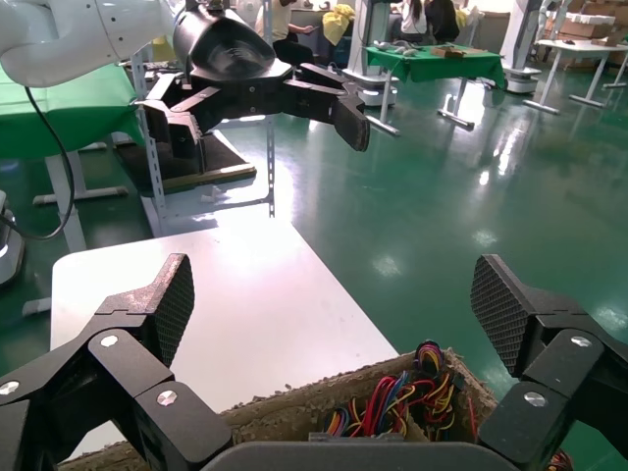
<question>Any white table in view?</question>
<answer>yes</answer>
